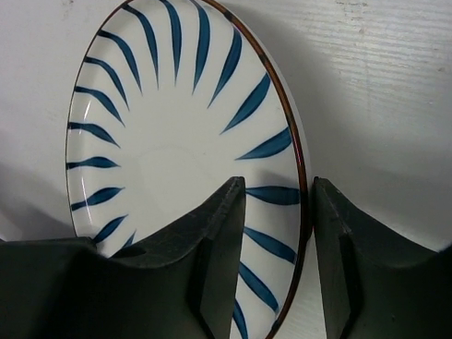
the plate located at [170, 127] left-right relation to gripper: Left.
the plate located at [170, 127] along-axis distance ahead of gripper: 0.057m.
